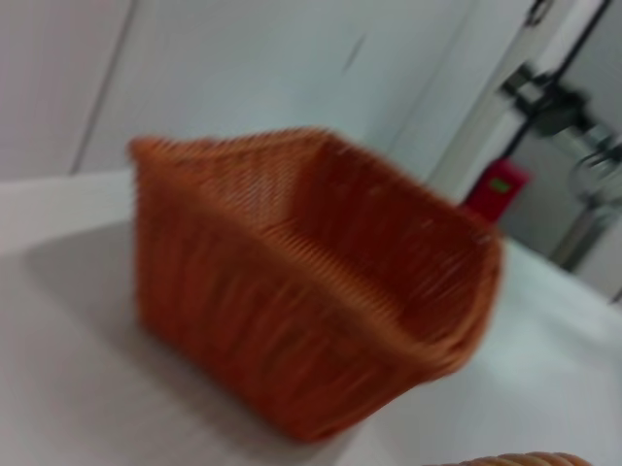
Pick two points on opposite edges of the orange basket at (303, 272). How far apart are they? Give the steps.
True size ~ 17.7 cm
Edges: (137, 174), (454, 370)
Size in the image = sqrt((454 - 137)**2 + (370 - 174)**2) = 373 px
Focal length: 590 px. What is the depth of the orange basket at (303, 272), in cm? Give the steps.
Depth = focal length * true size / size in the image = 590 * 17.7 / 373 = 28.0 cm
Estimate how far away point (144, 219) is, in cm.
30.7
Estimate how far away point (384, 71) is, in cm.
91.4
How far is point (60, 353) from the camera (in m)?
0.299
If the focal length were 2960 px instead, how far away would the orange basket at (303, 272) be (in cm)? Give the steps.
Depth = focal length * true size / size in the image = 2960 * 17.7 / 373 = 140.5 cm
